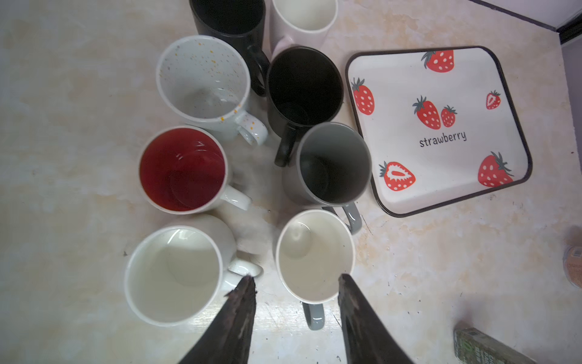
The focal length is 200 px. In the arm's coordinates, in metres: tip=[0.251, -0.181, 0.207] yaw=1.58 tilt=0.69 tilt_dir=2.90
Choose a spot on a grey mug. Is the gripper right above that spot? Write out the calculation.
Grey mug: pixel (333, 162)
Spot straight below the gripper: (264, 241)
Gap right in the picture: about 0.090 m
Gap up in the picture: about 0.100 m
Picture right, in the arm's axes = (cos(yaw), sin(yaw)) = (cos(1.58), sin(1.58)) = (-0.009, 1.000)
Picture up, in the arm's axes = (-sin(yaw), cos(yaw)) = (-1.000, -0.009)
Move = gap right * picture right + gap up * picture up = 0.090 * (-0.009, 1.000) + 0.100 * (-1.000, -0.009) = (-0.101, 0.089) m
New position = tip + move = (0.251, -0.181) + (-0.101, 0.089) = (0.150, -0.092) m
Length of the move = sqrt((-0.101)^2 + 0.089^2) = 0.135 m
Lined up (within 0.02 m)? 0.135 >= 0.02, so no
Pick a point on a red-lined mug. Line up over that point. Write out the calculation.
Red-lined mug: pixel (182, 168)
Spot straight below the gripper: (264, 241)
Gap right in the picture: about -0.109 m
Gap up in the picture: about 0.090 m
Picture right, in the arm's axes = (cos(yaw), sin(yaw)) = (cos(1.58), sin(1.58)) = (-0.009, 1.000)
Picture up, in the arm's axes = (-sin(yaw), cos(yaw)) = (-1.000, -0.009)
Move = gap right * picture right + gap up * picture up = -0.109 * (-0.009, 1.000) + 0.090 * (-1.000, -0.009) = (-0.089, -0.110) m
New position = tip + move = (0.251, -0.181) + (-0.089, -0.110) = (0.162, -0.291) m
Length of the move = sqrt((-0.089)^2 + (-0.110)^2) = 0.141 m
Lined up before moving (within 0.02 m)? 0.141 >= 0.02, so no
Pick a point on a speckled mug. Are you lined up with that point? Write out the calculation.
Speckled mug: pixel (203, 80)
Spot straight below the gripper: (264, 241)
Gap right in the picture: about -0.087 m
Gap up in the picture: about 0.198 m
Picture right, in the arm's axes = (cos(yaw), sin(yaw)) = (cos(1.58), sin(1.58)) = (-0.009, 1.000)
Picture up, in the arm's axes = (-sin(yaw), cos(yaw)) = (-1.000, -0.009)
Move = gap right * picture right + gap up * picture up = -0.087 * (-0.009, 1.000) + 0.198 * (-1.000, -0.009) = (-0.197, -0.089) m
New position = tip + move = (0.251, -0.181) + (-0.197, -0.089) = (0.054, -0.270) m
Length of the move = sqrt((-0.197)^2 + (-0.089)^2) = 0.216 m
Lined up (within 0.02 m)? 0.216 >= 0.02, so no
